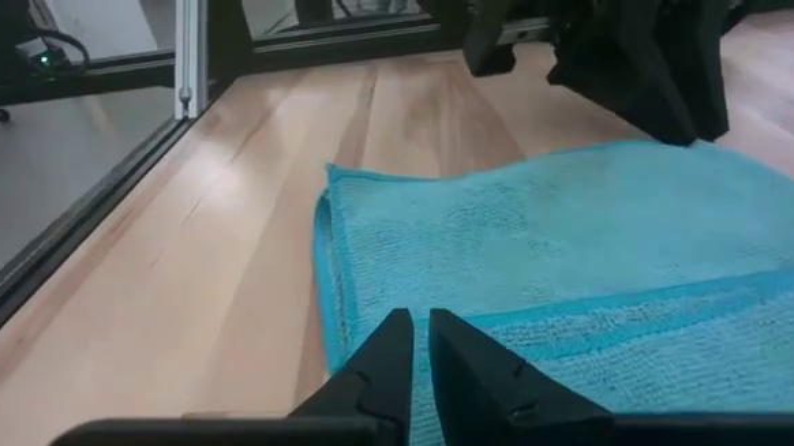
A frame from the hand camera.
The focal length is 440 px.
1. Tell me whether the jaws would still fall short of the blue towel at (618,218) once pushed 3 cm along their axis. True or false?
True
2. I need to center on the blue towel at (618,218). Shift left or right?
Right
